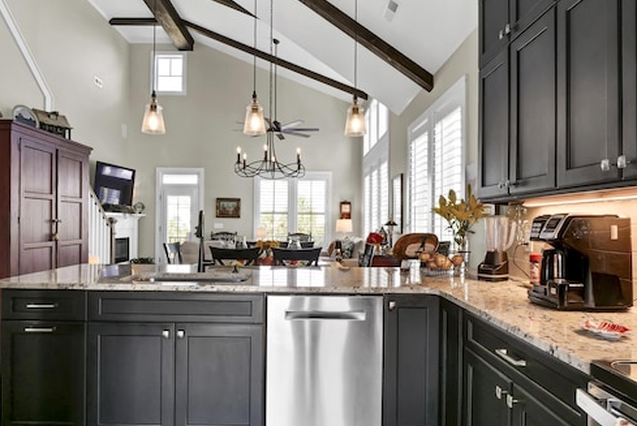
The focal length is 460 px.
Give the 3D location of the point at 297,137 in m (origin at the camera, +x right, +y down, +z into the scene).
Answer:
(-0.49, -1.74, 10.58)

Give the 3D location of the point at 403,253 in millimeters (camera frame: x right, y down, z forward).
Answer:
(634, 306, 3437)

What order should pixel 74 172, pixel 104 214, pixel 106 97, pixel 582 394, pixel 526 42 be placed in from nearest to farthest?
pixel 582 394 < pixel 526 42 < pixel 74 172 < pixel 104 214 < pixel 106 97

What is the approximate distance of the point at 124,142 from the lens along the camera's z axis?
9.80 m

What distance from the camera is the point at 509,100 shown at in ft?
7.54

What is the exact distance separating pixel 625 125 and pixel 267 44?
8.24 metres

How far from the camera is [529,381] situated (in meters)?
1.45

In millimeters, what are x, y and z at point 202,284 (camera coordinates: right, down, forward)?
(-623, 386, 2428)

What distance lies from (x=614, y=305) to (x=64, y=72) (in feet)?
26.0

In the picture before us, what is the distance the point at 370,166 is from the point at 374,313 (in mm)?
7089

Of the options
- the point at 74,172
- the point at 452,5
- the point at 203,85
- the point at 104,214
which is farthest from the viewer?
the point at 203,85

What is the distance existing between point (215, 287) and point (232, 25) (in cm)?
713

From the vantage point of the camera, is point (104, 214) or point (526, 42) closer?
point (526, 42)

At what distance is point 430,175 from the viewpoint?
4.76 m

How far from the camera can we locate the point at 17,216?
4.53 meters

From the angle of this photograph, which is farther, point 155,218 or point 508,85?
point 155,218

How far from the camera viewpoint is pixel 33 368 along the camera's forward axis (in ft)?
7.75

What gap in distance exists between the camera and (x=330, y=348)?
239 cm

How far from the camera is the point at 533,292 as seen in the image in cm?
198

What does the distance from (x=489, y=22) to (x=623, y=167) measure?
1.41m

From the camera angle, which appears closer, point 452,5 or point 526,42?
point 526,42

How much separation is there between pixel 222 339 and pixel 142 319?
1.41 ft

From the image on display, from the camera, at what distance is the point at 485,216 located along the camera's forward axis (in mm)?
3055
